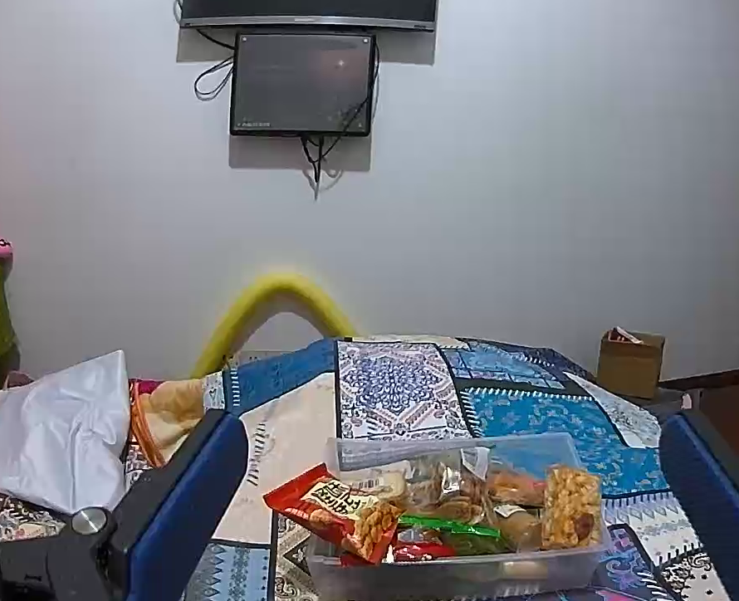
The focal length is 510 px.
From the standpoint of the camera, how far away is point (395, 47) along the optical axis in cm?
134.1

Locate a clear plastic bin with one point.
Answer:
[563, 567]

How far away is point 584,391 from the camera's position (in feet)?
2.517

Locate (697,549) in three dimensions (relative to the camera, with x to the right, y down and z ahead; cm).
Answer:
(31.8, 26.3, 39.4)

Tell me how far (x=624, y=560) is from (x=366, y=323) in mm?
1229

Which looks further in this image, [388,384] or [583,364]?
[583,364]

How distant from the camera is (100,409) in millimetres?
857

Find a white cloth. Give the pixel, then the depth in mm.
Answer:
(48,438), 774 mm

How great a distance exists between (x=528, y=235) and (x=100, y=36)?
4.935ft

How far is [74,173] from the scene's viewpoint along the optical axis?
1372 mm

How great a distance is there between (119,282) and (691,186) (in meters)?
1.986

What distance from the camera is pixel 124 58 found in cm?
128.2

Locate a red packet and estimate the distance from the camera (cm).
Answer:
(330, 500), 40.8 cm

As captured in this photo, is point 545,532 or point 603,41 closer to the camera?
point 545,532

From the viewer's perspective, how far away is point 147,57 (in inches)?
50.80

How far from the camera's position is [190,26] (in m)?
1.215

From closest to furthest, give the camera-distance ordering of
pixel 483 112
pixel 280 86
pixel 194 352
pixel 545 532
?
pixel 545 532 < pixel 280 86 < pixel 483 112 < pixel 194 352

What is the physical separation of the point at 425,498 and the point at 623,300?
152.3 cm

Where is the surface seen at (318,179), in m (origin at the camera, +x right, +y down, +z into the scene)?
(-0.153, -0.346, 1.449)

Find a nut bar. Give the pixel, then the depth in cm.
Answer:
(571,505), 38.1 cm

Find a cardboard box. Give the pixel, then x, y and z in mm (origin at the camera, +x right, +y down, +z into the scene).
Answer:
(631, 359), at (780, 189, 1384)

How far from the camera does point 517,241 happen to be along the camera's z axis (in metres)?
1.554
